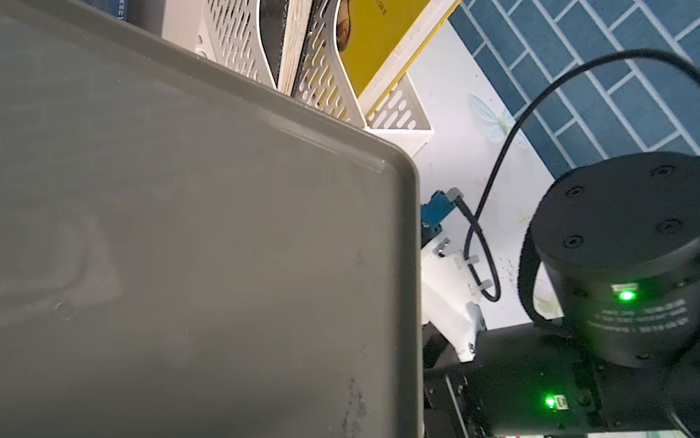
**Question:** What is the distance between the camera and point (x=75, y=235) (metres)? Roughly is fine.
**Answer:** Close to 0.11 metres.

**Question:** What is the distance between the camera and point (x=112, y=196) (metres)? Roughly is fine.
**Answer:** Close to 0.12 metres.

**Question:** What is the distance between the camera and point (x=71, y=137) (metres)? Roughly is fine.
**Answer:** Close to 0.12 metres.

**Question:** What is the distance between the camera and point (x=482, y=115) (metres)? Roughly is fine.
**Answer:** Close to 0.69 metres.

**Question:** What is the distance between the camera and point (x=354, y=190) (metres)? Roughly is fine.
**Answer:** Close to 0.17 metres.

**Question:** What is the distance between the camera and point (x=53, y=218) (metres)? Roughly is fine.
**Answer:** Close to 0.11 metres.

